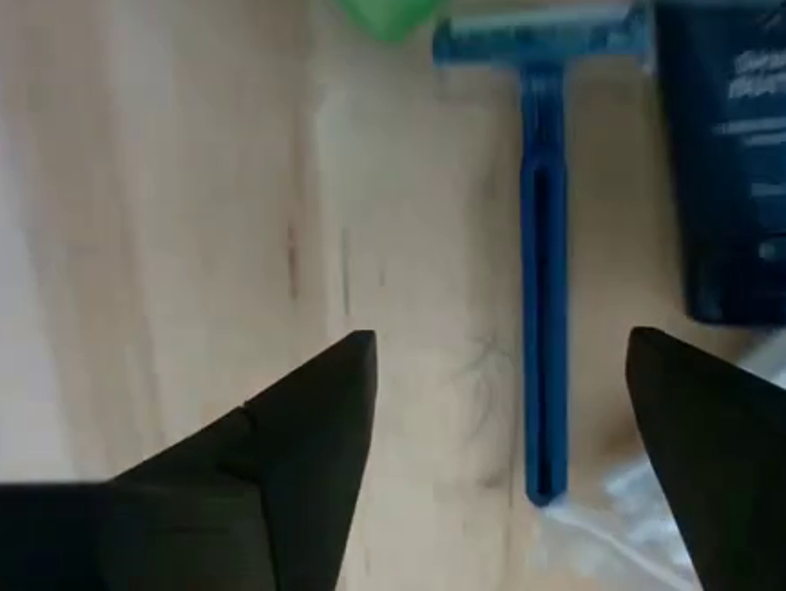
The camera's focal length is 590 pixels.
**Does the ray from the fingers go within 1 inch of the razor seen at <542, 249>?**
yes

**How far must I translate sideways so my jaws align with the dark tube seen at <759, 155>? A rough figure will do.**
My estimate is 2 inches to the right.

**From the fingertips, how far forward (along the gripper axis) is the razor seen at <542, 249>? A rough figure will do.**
1 inch or so.

